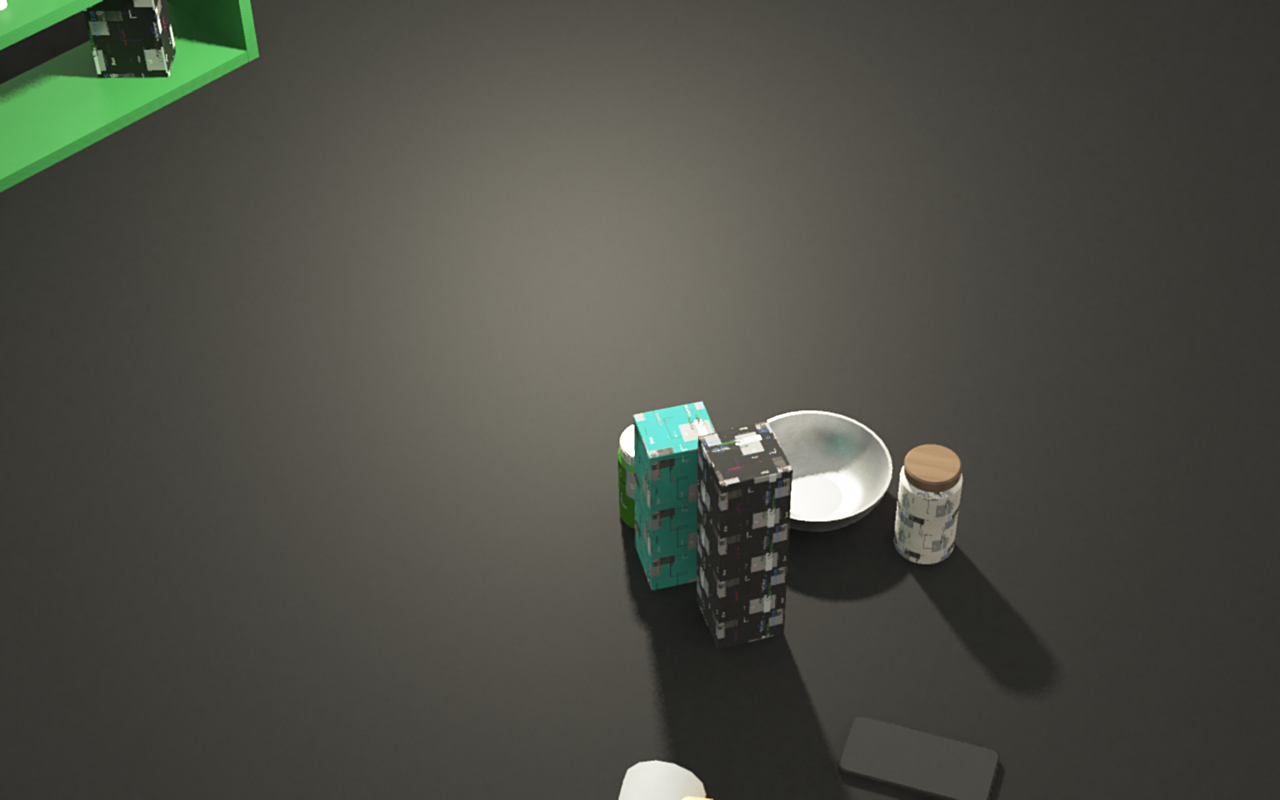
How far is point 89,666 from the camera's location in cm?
207.2

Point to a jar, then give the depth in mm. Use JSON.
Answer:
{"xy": [928, 504], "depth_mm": 2090}

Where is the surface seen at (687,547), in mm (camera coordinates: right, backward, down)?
(48, -2106, 149)

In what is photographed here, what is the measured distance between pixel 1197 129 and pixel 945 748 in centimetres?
108.8

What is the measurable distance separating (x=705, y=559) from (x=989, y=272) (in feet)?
2.144

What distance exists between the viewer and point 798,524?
2.144 meters

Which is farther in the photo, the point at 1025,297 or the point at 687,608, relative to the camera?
the point at 1025,297

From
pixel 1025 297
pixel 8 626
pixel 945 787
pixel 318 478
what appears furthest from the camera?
pixel 1025 297

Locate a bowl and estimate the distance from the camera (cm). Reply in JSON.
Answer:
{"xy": [831, 468], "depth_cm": 225.3}

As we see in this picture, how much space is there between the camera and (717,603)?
2036 mm

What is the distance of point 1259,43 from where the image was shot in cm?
284.7

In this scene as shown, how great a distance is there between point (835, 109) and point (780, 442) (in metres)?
0.661

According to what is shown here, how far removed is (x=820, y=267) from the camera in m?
2.510

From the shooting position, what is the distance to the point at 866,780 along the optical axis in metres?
1.957

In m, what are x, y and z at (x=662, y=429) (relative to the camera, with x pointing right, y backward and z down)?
(0.022, -2.033, 0.029)

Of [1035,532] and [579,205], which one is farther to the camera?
[579,205]

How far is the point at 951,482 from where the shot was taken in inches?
81.84

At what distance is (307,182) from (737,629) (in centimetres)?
92.6

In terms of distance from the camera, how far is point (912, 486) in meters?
2.092
